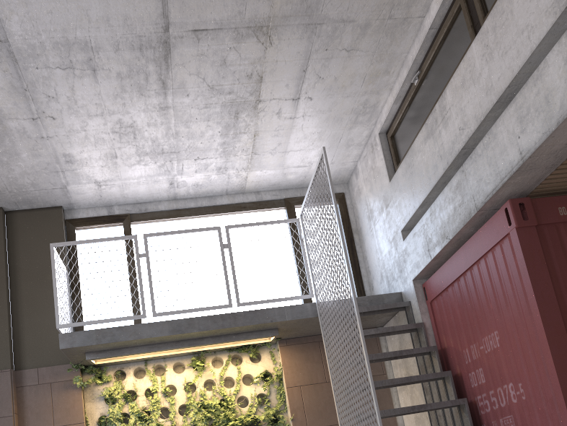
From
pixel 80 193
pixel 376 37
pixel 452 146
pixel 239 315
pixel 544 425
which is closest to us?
pixel 544 425

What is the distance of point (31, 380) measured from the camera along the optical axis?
6.80m

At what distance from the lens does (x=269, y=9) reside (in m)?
5.52

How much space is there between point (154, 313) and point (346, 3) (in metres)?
3.39

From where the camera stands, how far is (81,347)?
6240 mm

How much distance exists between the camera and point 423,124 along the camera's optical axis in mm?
6295

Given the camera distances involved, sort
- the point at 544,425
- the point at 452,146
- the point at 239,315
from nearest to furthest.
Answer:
1. the point at 544,425
2. the point at 452,146
3. the point at 239,315

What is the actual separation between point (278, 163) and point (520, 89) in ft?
11.6

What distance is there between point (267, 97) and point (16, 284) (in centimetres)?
361

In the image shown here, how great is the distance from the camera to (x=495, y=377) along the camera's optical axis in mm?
5236

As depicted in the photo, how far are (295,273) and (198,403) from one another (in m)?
2.04

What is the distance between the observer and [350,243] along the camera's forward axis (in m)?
8.20

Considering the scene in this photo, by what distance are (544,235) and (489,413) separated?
1637 millimetres

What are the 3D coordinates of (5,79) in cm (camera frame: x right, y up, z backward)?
(-239, 113, -566)

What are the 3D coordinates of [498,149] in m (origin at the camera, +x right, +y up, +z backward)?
(1.57, 0.45, -4.82)

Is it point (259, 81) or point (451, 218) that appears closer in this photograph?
point (451, 218)

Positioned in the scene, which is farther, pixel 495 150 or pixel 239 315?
pixel 239 315

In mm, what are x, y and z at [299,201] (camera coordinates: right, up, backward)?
(209, 133, -8371)

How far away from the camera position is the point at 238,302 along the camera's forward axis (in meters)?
6.62

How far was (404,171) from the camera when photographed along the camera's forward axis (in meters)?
6.65

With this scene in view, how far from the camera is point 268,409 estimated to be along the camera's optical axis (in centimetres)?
711

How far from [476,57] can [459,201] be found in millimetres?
1125
